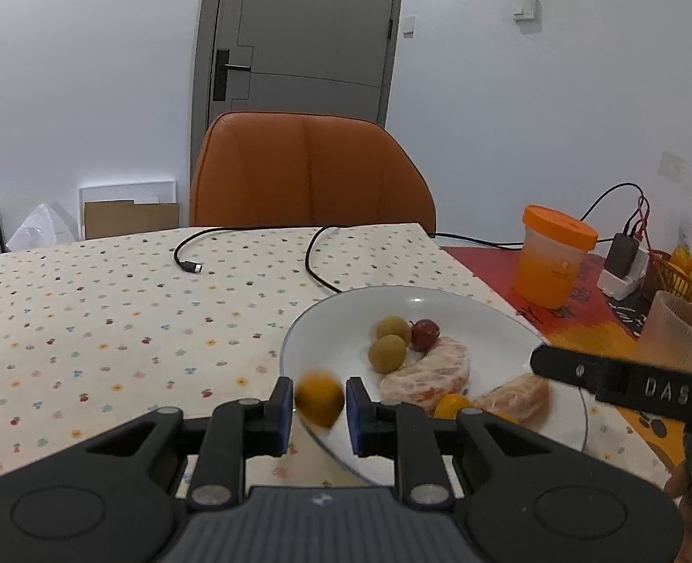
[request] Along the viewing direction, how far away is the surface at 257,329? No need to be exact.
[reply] Estimated at 12in.
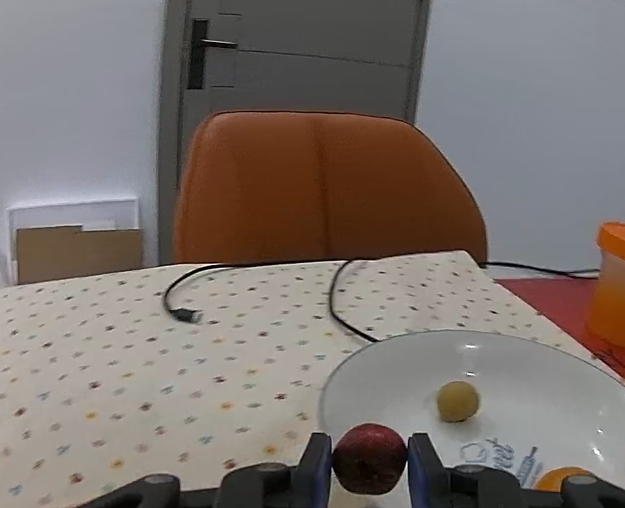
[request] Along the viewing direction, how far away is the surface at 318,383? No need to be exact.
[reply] Estimated at 13in.
